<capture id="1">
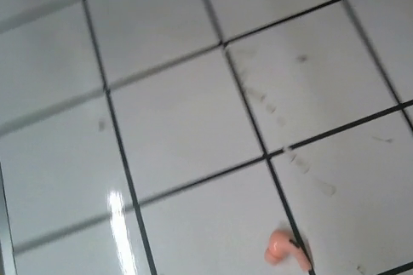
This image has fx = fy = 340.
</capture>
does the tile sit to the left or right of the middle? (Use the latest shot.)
right
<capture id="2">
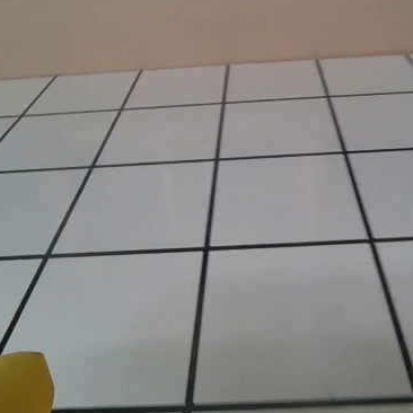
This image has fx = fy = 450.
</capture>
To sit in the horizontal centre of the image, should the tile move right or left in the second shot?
right
